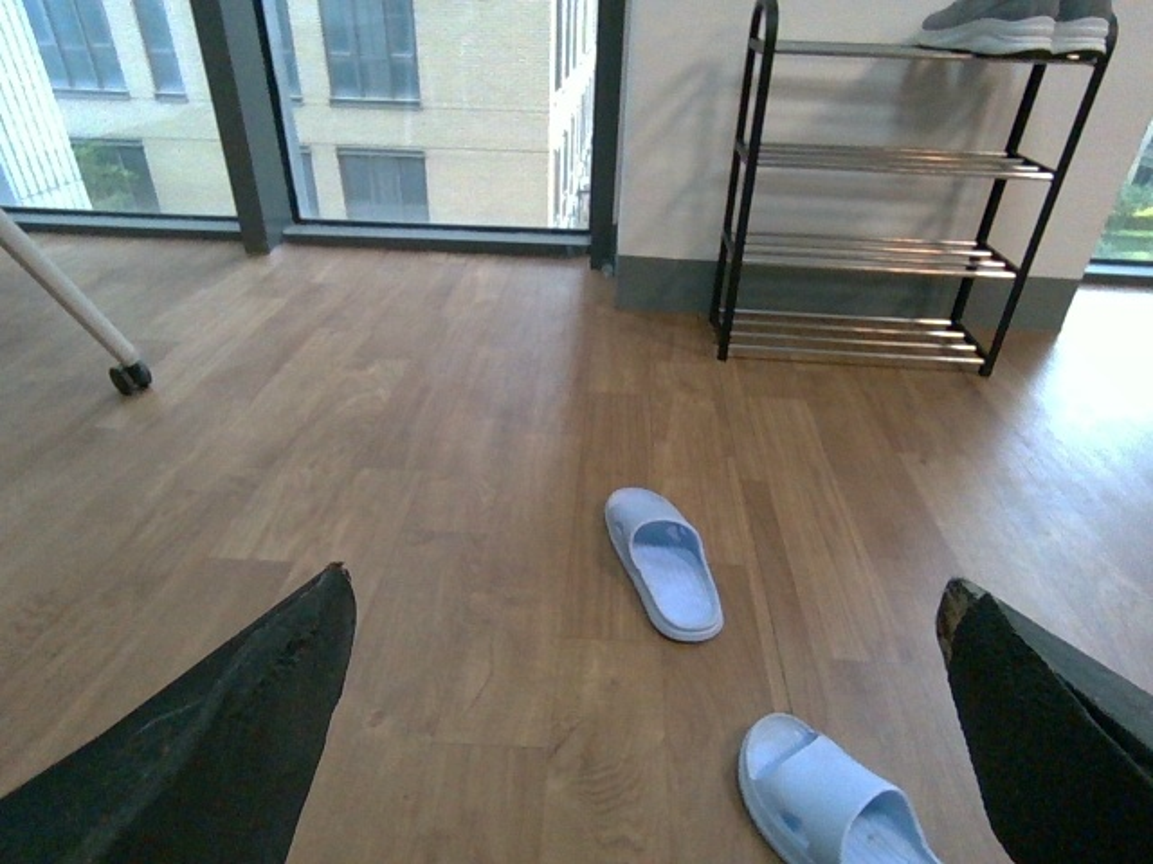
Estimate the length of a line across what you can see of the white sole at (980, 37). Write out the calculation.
True size ≈ 19.6 cm
Endpoints: (919, 39), (1052, 35)
Size in pixels = √((1052 − 919)² + (39 − 35)²) = 133 px
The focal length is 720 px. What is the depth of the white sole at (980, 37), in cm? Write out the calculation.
Depth = focal length × true size / size in pixels = 720 × 19.6 / 133 = 106.1 cm
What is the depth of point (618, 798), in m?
0.60
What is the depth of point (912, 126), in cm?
128.5
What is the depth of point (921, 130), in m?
1.29
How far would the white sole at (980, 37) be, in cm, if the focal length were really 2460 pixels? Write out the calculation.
Depth = focal length × true size / size in pixels = 2460 × 19.6 / 133 = 362.5 cm
